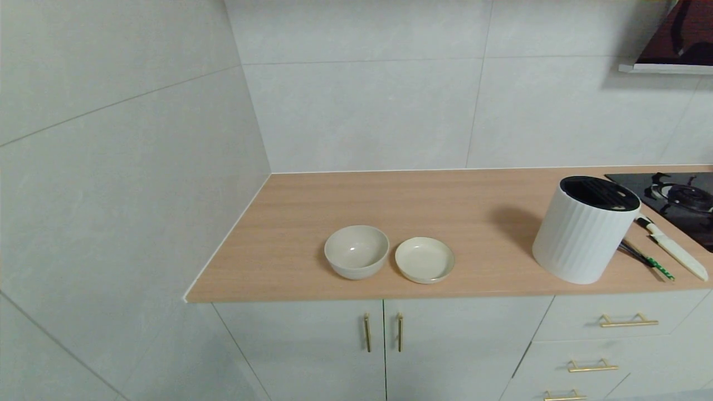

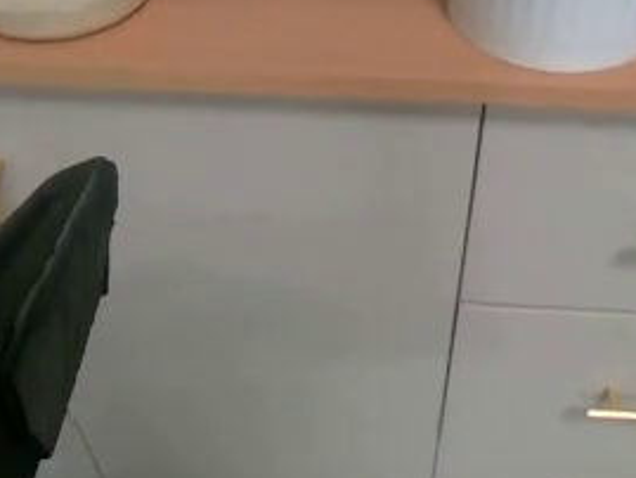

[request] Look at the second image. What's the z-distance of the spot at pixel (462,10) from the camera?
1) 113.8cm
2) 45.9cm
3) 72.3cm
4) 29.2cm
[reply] 2
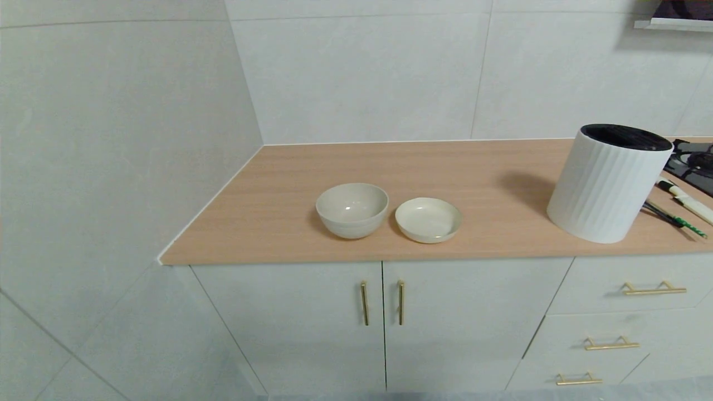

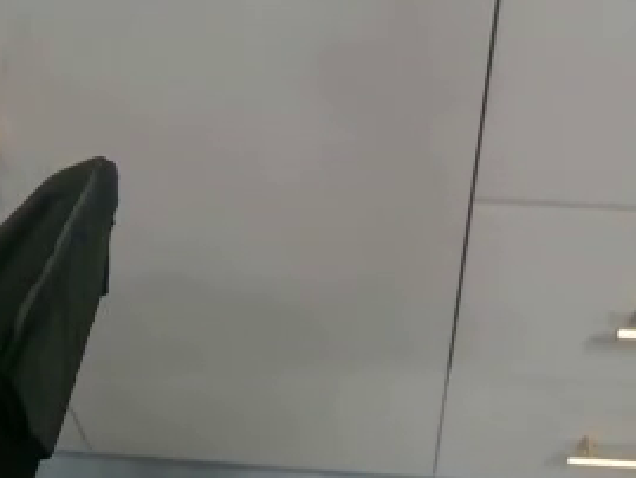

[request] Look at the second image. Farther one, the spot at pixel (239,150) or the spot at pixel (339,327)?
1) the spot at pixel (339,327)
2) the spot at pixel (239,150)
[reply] 1
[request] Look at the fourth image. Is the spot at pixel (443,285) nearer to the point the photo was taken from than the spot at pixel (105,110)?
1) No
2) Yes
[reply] 1
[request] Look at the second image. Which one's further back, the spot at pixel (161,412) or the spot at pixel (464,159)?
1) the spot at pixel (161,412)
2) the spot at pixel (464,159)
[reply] 1
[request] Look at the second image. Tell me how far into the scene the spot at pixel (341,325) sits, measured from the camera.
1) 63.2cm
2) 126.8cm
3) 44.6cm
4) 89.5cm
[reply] 1
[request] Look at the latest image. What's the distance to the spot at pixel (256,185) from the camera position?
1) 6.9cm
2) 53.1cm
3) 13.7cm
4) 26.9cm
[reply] 2
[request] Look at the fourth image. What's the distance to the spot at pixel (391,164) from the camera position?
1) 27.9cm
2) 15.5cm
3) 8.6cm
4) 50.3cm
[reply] 4
